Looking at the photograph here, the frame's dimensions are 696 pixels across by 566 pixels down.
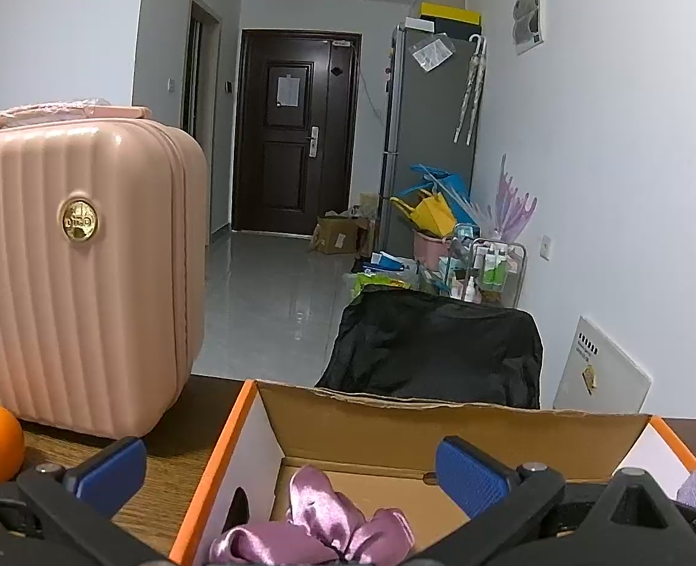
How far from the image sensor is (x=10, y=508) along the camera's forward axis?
0.222ft

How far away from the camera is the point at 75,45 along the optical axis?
2.04 m

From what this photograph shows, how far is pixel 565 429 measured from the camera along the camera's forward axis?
30.4 cm

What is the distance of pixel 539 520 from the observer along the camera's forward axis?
0.08 metres

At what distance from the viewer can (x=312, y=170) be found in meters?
4.48

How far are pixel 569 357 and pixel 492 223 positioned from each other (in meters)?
1.09

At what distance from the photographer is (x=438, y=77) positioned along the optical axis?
2580 mm

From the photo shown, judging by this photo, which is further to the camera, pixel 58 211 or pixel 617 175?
pixel 617 175

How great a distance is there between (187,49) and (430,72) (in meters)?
1.85

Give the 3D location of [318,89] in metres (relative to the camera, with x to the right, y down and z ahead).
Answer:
(-0.251, -1.926, 4.235)

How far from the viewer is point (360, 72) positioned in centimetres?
415.6

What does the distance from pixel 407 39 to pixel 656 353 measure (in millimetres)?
2320

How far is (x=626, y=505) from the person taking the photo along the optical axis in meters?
0.08

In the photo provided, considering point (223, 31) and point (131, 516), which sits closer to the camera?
point (131, 516)

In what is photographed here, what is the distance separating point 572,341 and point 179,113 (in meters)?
2.85

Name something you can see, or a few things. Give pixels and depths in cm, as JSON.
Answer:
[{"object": "scrunchie", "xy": [326, 530], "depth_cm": 18.0}]

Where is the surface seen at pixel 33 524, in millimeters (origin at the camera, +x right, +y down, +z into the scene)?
(-66, 51, 70)

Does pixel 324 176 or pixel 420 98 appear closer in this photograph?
pixel 420 98
